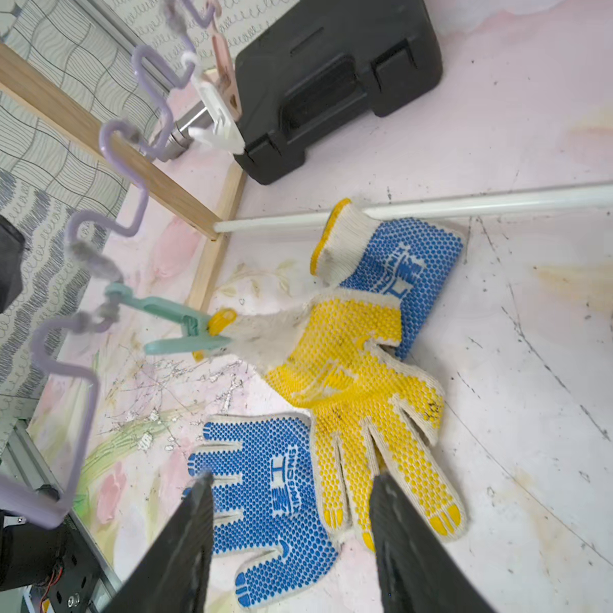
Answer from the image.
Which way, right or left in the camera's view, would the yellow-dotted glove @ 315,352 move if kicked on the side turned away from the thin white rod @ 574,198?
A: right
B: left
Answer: A
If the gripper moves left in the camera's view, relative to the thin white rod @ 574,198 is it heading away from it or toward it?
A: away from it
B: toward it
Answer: A
